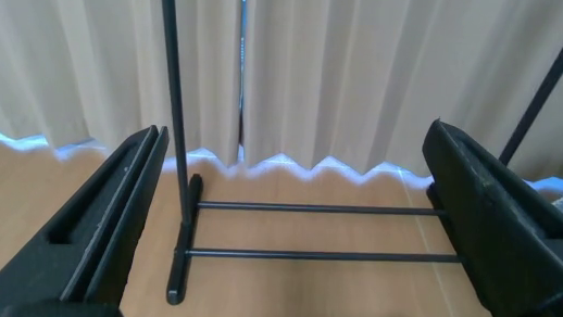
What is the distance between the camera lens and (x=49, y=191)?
109.0cm

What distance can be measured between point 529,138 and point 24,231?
59.36 inches

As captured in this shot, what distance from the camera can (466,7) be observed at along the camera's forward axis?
0.86m

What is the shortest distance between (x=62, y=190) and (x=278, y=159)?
70.0 centimetres

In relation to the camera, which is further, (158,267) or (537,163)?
(537,163)

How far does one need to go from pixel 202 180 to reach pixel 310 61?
511mm

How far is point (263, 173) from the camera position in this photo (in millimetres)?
1190

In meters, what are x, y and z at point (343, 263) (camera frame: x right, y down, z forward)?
(0.163, 0.275, 0.948)

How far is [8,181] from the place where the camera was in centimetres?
110.7

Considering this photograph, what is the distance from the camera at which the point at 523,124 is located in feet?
2.53

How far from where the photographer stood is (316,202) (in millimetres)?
1115

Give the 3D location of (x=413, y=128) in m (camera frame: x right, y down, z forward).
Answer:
(0.402, -0.093, 1.098)

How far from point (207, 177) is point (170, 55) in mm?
573

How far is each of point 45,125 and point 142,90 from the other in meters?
0.39

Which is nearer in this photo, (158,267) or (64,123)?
(158,267)

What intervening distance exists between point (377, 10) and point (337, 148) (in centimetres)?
44.6

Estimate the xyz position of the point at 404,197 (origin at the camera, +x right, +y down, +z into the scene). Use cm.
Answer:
(39.4, 12.2, 115.9)

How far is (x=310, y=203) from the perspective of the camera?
1109 mm

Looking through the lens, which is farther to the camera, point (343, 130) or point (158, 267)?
point (343, 130)

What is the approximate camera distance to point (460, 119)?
1.05 m

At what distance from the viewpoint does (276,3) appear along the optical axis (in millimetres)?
868
